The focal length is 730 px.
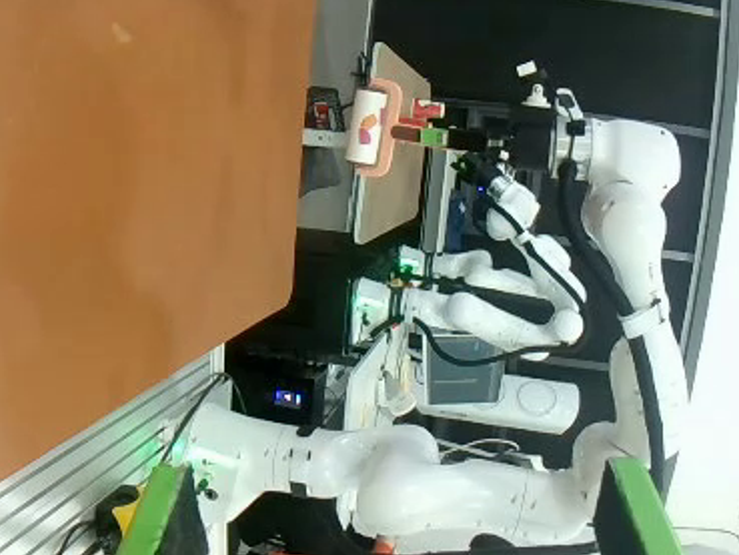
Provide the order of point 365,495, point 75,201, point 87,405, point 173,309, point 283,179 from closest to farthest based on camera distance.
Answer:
point 75,201 < point 87,405 < point 173,309 < point 365,495 < point 283,179

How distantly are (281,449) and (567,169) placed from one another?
1.892ft

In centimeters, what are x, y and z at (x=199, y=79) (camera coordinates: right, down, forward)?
(-20.2, -23.4, 82.2)

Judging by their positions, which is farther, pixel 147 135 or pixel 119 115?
pixel 147 135

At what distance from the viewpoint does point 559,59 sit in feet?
10.293

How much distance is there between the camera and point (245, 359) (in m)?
2.404

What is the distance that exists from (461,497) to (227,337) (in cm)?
40.1

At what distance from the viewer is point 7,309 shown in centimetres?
52.7

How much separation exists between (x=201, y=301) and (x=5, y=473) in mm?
417

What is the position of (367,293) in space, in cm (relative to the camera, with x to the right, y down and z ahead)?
(-0.6, 4.7, 215.1)

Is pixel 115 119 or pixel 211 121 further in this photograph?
pixel 211 121

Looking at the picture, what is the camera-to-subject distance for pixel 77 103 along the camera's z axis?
0.587m

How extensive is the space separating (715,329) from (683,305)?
246mm

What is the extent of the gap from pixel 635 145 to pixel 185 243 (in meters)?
0.594

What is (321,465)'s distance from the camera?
3.410ft

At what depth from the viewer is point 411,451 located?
1.019 metres

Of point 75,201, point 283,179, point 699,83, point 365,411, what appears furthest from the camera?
point 699,83

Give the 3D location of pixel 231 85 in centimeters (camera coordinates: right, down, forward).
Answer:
(-18.2, -25.1, 91.8)

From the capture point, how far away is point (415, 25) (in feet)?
10.618

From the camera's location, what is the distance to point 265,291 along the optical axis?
3.879ft

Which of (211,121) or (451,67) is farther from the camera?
(451,67)

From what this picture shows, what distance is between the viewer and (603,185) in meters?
0.917

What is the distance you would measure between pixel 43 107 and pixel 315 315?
1466 mm
